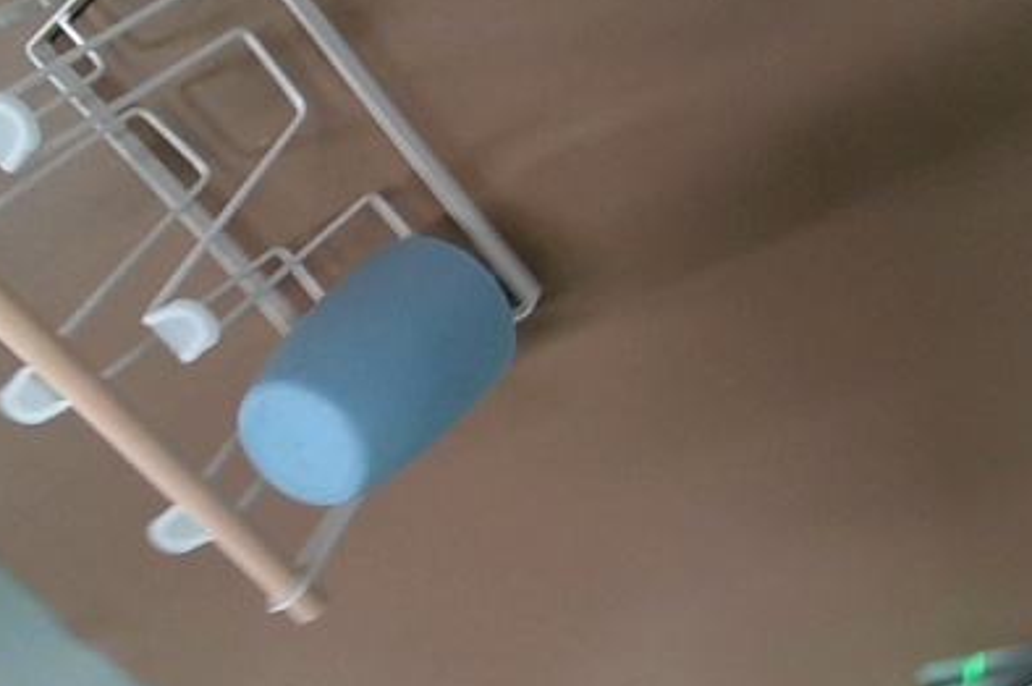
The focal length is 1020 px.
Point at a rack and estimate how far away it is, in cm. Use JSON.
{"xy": [210, 72], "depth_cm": 45.5}
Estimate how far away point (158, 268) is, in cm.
53.2
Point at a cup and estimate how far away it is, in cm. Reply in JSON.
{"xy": [378, 373], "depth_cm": 37.9}
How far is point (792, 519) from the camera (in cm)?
54.3
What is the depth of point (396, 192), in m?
0.472
